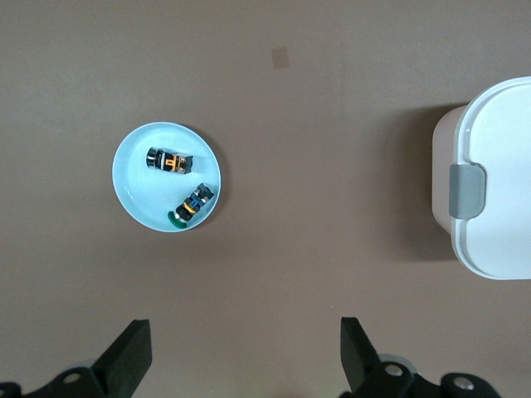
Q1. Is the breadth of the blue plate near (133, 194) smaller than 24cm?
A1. yes

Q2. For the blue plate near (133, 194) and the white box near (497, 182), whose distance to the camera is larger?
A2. the blue plate

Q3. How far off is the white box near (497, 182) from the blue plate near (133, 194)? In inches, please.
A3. 21.1in

